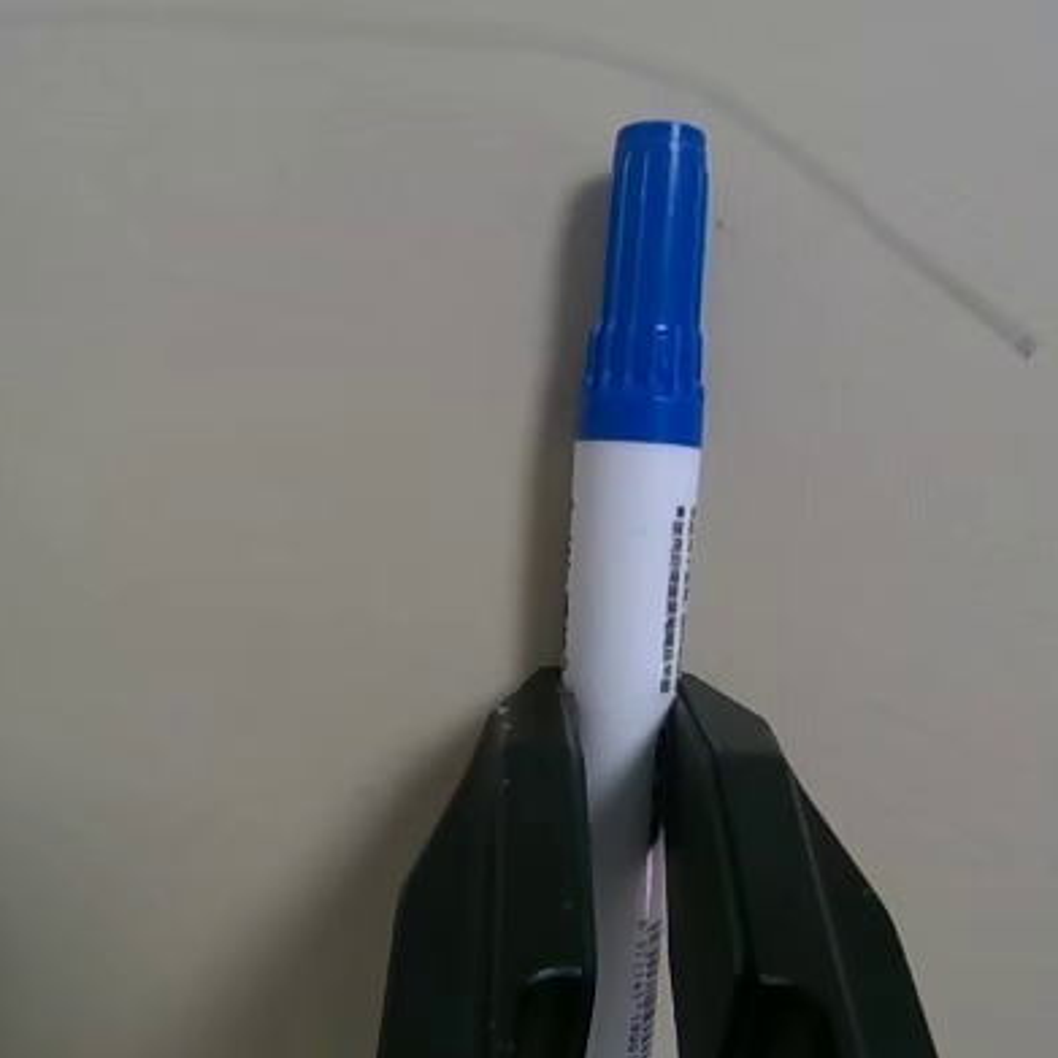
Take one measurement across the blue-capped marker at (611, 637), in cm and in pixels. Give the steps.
Actual span ≈ 1.2 cm
Edges: (570, 635), (680, 642)
Span in pixels = √((680 − 570)² + (642 − 635)²) = 110 px
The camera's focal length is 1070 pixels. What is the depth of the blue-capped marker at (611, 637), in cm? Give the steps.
Depth = focal length × actual span / span in pixels = 1070 × 1.2 / 110 = 11.7 cm
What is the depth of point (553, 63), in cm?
12.0
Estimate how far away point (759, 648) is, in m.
0.132
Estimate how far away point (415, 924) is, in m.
0.087
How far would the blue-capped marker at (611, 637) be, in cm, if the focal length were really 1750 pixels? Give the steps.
Depth = focal length × actual span / span in pixels = 1750 × 1.2 / 110 = 19.1 cm
